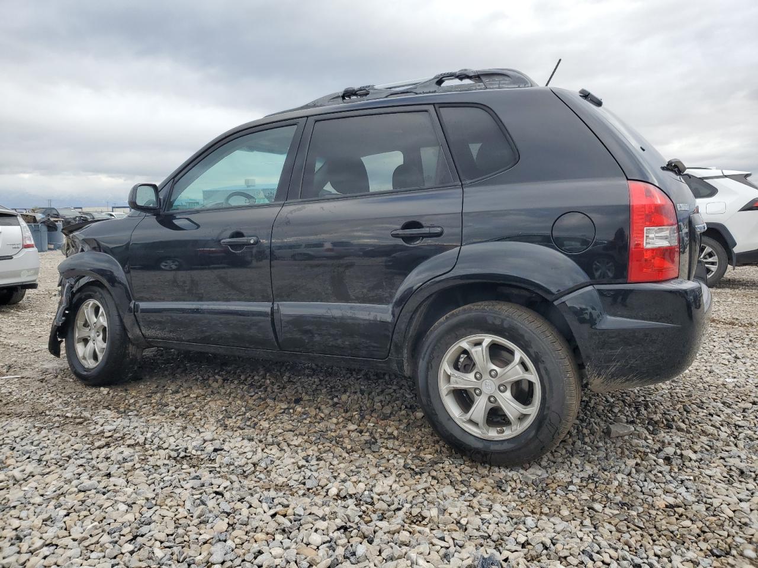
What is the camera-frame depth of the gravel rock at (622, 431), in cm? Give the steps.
Edges: (605, 431), (633, 427)
True span across the line of sight ≈ 15.3 cm
Apparent span = sqrt((633 - 605)^2 + (431 - 427)^2) = 28 px
Focal length ≈ 540 px
Distance = focal length * true span / apparent span = 540 * 15.3 / 28 = 295.1 cm
